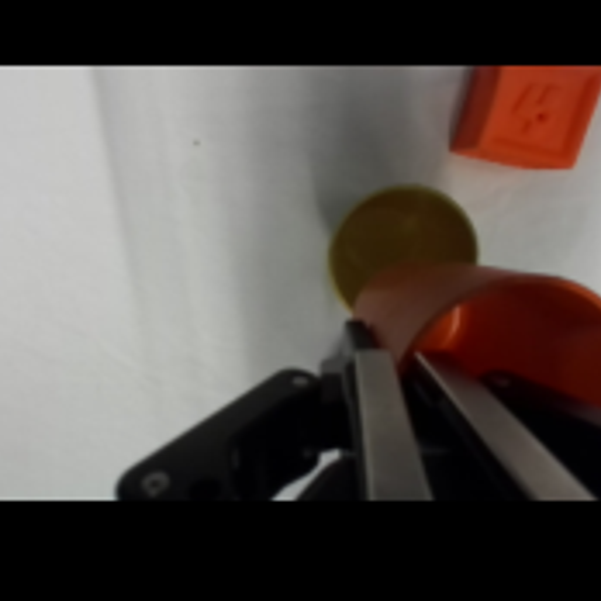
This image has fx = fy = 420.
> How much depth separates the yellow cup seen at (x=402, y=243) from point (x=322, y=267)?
9 cm
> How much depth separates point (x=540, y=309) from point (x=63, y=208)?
14 cm
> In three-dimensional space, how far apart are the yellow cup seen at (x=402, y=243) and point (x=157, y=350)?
21 cm
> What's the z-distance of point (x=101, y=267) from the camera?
32 cm
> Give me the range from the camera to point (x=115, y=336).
33 cm
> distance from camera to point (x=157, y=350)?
33 cm
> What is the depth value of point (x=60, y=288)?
32 cm
